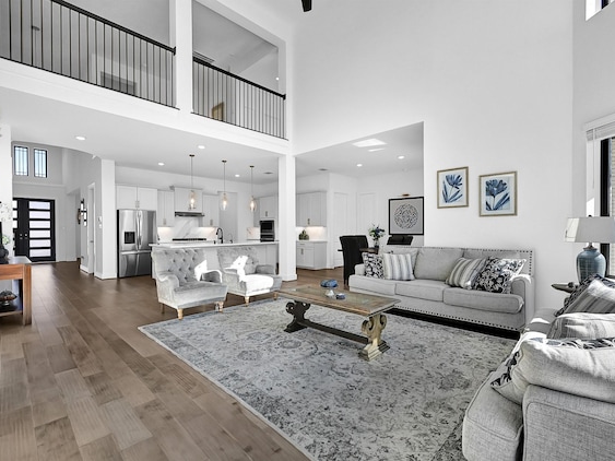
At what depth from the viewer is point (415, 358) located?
2.83 m

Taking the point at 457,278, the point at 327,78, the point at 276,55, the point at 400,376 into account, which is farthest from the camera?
the point at 276,55

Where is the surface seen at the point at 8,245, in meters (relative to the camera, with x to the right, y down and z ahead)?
(-4.72, 0.23, 4.90)

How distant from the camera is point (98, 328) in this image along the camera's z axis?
3.68 metres

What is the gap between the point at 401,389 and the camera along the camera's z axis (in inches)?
90.0

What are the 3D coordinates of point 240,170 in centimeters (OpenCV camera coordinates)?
(-184, -165, 863)

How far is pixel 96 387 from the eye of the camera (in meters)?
2.33

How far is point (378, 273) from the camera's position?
187 inches

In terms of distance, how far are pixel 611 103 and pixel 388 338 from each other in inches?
132

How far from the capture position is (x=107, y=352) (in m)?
2.98

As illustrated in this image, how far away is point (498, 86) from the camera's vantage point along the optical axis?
435 cm

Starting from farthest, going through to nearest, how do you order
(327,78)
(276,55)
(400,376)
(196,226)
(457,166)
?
(196,226) > (276,55) > (327,78) > (457,166) > (400,376)

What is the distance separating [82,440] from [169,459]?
0.57 metres

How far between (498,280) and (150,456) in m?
3.70

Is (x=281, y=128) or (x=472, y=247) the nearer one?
(x=472, y=247)

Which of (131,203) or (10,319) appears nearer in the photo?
(10,319)

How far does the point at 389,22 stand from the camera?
538 cm

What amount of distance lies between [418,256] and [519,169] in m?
1.76

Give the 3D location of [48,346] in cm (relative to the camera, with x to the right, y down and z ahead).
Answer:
(-262, 118, 315)

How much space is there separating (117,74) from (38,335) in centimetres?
638

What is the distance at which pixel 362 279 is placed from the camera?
475 cm

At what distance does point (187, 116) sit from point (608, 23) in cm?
546

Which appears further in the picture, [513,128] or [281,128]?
[281,128]
